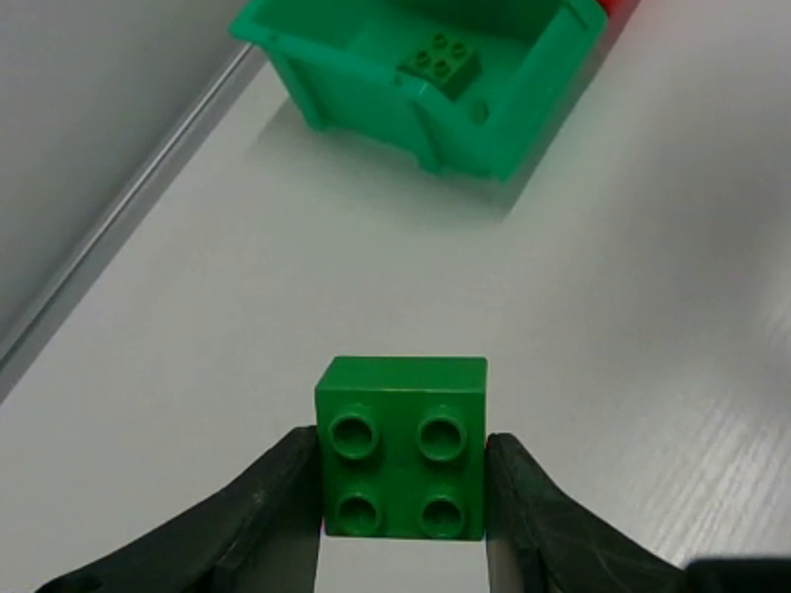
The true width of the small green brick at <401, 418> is 2.9 cm.
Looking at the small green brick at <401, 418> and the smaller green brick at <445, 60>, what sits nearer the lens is the small green brick.
